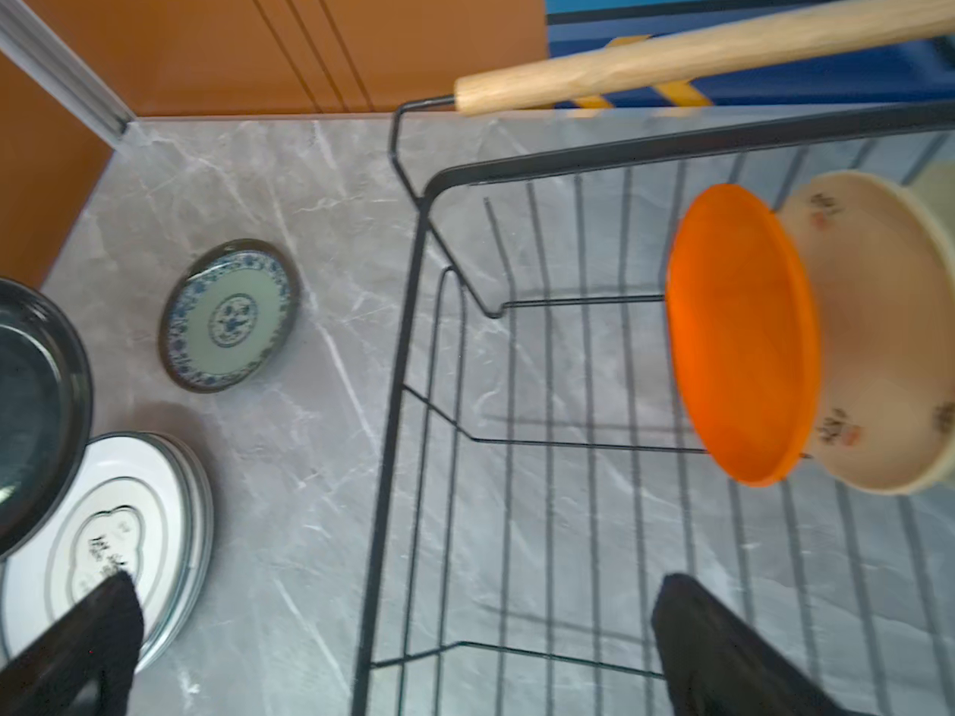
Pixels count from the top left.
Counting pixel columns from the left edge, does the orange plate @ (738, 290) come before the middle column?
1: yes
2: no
2
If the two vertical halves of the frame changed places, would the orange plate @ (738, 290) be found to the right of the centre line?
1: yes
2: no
2
